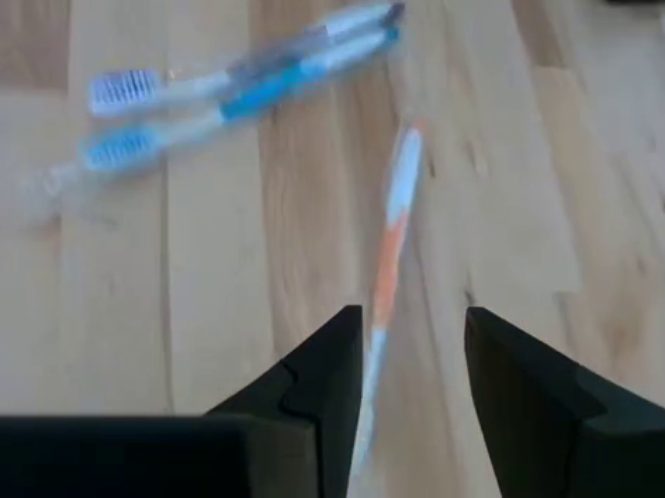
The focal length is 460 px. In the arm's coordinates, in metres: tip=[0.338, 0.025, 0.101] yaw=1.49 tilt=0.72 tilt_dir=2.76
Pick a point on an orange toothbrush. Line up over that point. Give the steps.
Orange toothbrush: at (392, 237)
Going straight down, the gripper lands at: (331, 359)
Gap right in the picture ≈ 0.030 m
Gap up in the picture ≈ 0.063 m
Picture right, in the arm's axes = (cos(yaw), sin(yaw)) = (cos(1.49), sin(1.49)) = (0.081, 0.997)
Picture up, in the arm's axes = (-sin(yaw), cos(yaw)) = (-0.997, 0.081)
Move = gap right × picture right + gap up × picture up = 0.030 × (0.081, 0.997) + 0.063 × (-0.997, 0.081) = (-0.060, 0.035) m
Goal = tip + move = (0.338, 0.025) + (-0.060, 0.035) = (0.278, 0.060) m
Length of the move = √((-0.060)² + 0.035²) = 0.069 m
Lined up before moving (within 0.02 m)? 0.069 ≥ 0.02, so no
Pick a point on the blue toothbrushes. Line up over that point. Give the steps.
Blue toothbrushes: at (224, 82)
Going straight down, the gripper lands at: (331, 359)
Gap right in the picture ≈ -0.062 m
Gap up in the picture ≈ 0.136 m
Picture right, in the arm's axes = (cos(yaw), sin(yaw)) = (cos(1.49), sin(1.49)) = (0.081, 0.997)
Picture up, in the arm's axes = (-sin(yaw), cos(yaw)) = (-0.997, 0.081)
Move = gap right × picture right + gap up × picture up = -0.062 × (0.081, 0.997) + 0.136 × (-0.997, 0.081) = (-0.141, -0.051) m
Goal = tip + move = (0.338, 0.025) + (-0.141, -0.051) = (0.197, -0.026) m
Length of the move = √((-0.141)² + (-0.051)²) = 0.150 m
Lined up before moving (within 0.02 m)? 0.150 ≥ 0.02, so no
